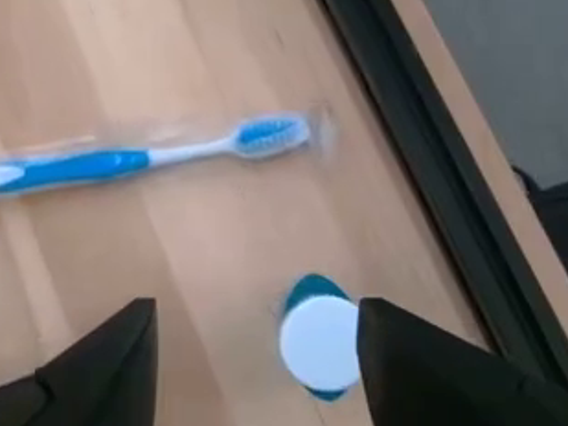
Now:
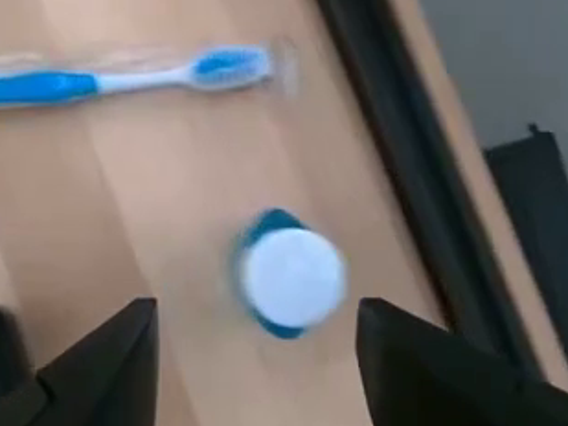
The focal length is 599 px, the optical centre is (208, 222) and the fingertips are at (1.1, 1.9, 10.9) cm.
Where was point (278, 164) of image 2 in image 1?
[324, 225]
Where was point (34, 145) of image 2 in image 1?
[94, 217]
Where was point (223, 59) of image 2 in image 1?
[262, 128]
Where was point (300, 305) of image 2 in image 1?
[334, 371]
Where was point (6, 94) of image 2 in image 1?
[66, 173]
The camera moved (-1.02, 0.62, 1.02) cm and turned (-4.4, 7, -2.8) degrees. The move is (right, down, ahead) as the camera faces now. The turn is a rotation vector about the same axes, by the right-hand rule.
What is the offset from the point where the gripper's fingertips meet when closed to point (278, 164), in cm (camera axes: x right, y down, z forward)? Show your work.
Same point in image 1: (324, 225)
Lens distortion: small
With the camera's turn undone = (324, 225) rotated by (4.4, -7, 2.8) degrees = (250, 183)
Shift in x = 250 − 278 = -28 px
Pixels from centre = 250 − 208 = 42 px
Depth = (focal length × move right − pixels from centre × move ahead) ÷ shift = (599 × (-1.02) − 42 × 1.02) ÷ (-28) = (-610.98 − 42.84) ÷ (-28) = -653.82 ÷ (-28) = 23.4 cm
Right of the camera = (x − centre x) × depth ÷ focal length = (278 − 208) × 23.4 ÷ 599 = 2.7 cm
Down from the camera = (y − centre y) × depth ÷ focal length = (164 − 222) × 23.4 ÷ 599 = -2.3 cm
From the fingertips = (right, down, depth) − fingertips = (2.7, -2.3, 23.4) − (1.1, 1.9, 10.9) = (1.6, -4.2, 12.5) cm
Is that point where the fingertips would close? no
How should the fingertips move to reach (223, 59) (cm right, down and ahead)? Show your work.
Same point in image 1: (262, 128)
Lens distortion: small
With the camera's turn undone = (262, 128) rotated by (4.4, -7, 2.8) degrees = (195, 82)
Shift in x = 195 − 223 = -28 px
Pixels from centre = 195 − 208 = -13 px
Depth = (focal length × move right − pixels from centre × move ahead) ÷ shift = (599 × (-1.02) − (-13) × 1.02) ÷ (-28) = (-610.98 − (-13.26)) ÷ (-28) = -597.72 ÷ (-28) = 21.3 cm
Right of the camera = (x − centre x) × depth ÷ focal length = (223 − 208) × 21.3 ÷ 599 = 0.5 cm
Down from the camera = (y − centre y) × depth ÷ focal length = (59 − 222) × 21.3 ÷ 599 = -5.8 cm
From the fingertips = (right, down, depth) − fingertips = (0.5, -5.8, 21.3) − (1.1, 1.9, 10.9) = (-0.6, -7.7, 10.4) cm
Is that point where the fingertips would close? no
